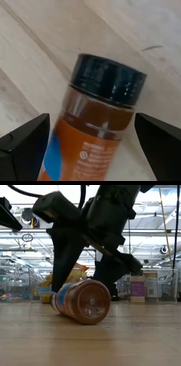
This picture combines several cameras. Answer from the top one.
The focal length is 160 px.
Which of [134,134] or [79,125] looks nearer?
[79,125]

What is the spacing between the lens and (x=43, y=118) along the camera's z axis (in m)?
0.092

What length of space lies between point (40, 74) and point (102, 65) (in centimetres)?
6.9

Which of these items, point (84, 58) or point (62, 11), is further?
point (62, 11)

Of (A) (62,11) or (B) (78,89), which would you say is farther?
(A) (62,11)

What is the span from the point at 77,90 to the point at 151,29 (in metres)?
0.070

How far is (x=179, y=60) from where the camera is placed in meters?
0.113

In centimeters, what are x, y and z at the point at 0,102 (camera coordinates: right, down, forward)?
(-8.5, 1.2, 14.5)

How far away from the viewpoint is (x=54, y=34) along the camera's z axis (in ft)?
0.426

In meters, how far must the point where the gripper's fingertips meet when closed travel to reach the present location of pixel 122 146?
0.036

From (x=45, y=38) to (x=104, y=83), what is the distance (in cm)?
7.6

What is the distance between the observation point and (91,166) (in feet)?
0.284

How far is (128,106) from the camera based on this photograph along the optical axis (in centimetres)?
8.9

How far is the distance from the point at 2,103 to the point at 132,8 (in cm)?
13.5

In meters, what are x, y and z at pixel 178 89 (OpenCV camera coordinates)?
(0.059, -0.001, 0.114)

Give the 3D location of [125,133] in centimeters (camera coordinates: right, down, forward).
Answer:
(2.6, 3.2, 12.3)

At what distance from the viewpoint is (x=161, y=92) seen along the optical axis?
11.6cm

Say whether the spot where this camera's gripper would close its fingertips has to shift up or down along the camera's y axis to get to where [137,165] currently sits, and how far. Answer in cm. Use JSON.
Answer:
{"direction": "down", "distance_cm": 3.6}

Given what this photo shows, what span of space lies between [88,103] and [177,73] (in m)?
0.068

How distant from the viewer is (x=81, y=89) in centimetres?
8.7

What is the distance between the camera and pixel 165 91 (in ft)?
0.379

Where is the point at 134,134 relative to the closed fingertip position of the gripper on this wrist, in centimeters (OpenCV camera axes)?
(3.1, 1.3, 1.2)

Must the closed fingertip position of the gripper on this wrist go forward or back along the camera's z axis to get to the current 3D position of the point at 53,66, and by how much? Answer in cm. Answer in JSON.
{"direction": "forward", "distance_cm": 2.2}

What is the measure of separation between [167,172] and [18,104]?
12.1 cm

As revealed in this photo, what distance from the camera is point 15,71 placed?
0.457 ft
